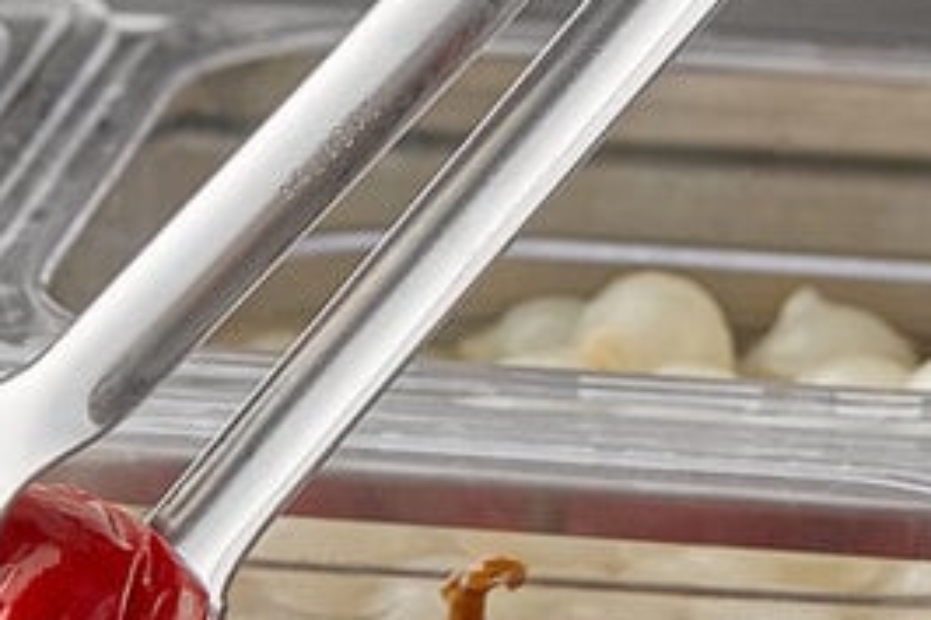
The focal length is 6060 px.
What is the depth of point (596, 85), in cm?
70.1
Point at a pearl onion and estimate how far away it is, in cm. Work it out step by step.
Position in the image: (824, 338)
Endpoints: (757, 341), (901, 334)
Apparent size = sqrt((901 - 757)^2 + (341 - 334)^2) = 144 px
True size: about 2.3 cm
Depth = focal length * true size / apparent size = 6060 * 2.3 / 144 = 96.8 cm
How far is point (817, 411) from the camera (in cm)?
85.7
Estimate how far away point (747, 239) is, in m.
0.995
